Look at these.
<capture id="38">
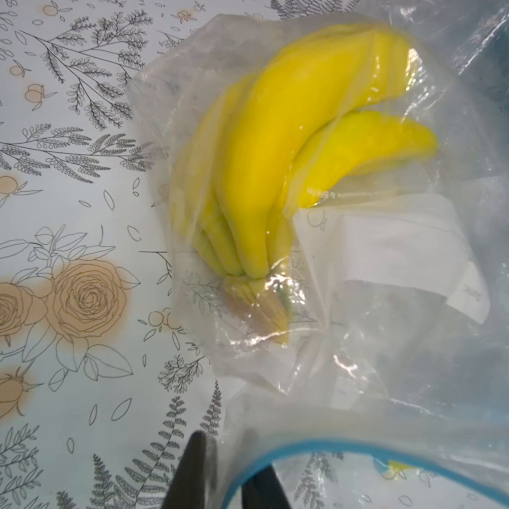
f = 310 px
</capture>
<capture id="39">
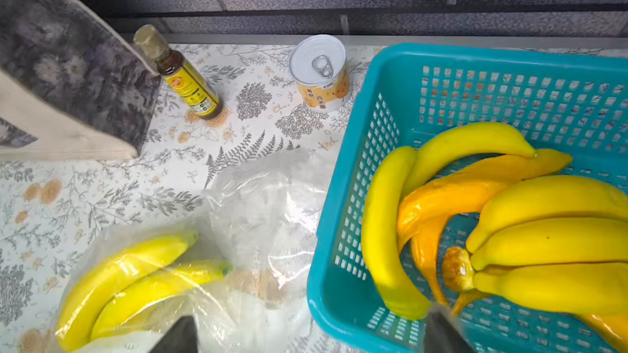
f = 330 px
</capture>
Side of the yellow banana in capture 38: right.
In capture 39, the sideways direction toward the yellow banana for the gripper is right.
